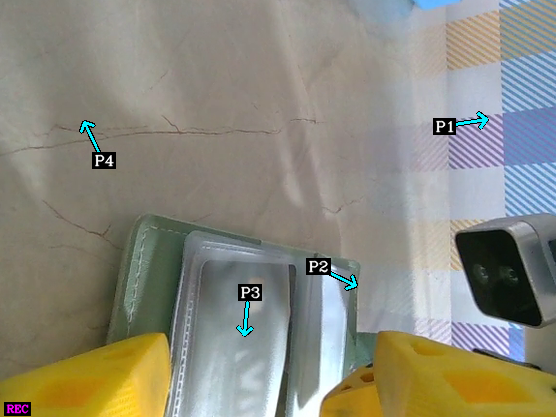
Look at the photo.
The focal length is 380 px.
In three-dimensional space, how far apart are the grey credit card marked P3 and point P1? 0.68 meters
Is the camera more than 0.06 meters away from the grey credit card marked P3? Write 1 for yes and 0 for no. 1
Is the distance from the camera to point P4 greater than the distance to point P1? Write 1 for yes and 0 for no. 0
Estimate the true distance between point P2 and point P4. 0.18 meters
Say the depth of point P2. 0.23 meters
